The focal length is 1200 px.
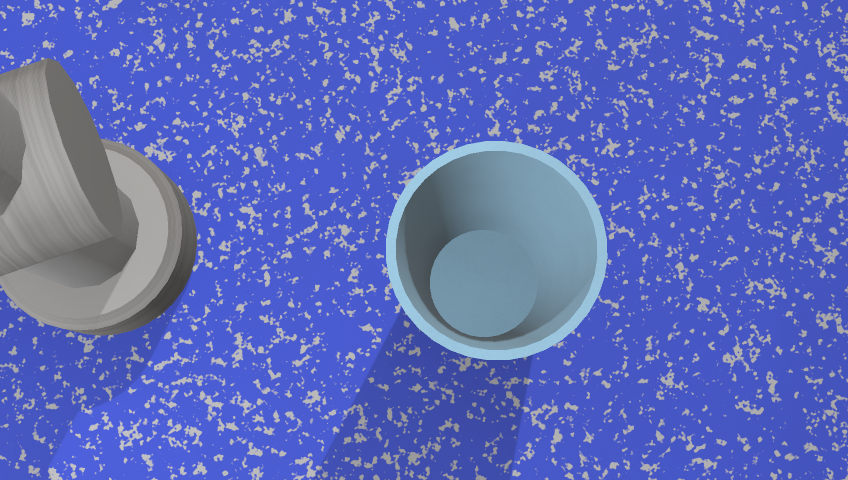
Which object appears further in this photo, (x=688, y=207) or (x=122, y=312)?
(x=688, y=207)

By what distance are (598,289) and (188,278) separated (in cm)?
16.7

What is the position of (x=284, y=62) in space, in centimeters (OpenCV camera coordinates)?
(-5.4, -6.9, 46.2)

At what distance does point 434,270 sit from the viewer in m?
0.446

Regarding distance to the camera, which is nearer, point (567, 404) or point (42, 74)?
point (42, 74)

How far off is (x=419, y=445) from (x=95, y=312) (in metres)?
0.126

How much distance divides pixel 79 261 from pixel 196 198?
8.5cm

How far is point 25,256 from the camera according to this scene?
12.63 inches

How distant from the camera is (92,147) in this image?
340 mm

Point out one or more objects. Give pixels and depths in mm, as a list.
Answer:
- cup (496, 250): 447 mm

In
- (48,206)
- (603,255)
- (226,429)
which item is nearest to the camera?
(48,206)

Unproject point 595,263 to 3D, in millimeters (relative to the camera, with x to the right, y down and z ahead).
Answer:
(51, 7, 356)

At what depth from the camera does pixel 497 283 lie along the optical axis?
44.5 centimetres

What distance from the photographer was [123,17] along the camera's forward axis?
46.5 centimetres

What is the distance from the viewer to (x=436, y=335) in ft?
1.154

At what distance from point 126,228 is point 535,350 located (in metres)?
0.147

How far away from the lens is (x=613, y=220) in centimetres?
45.2

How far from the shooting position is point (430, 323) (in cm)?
35.9
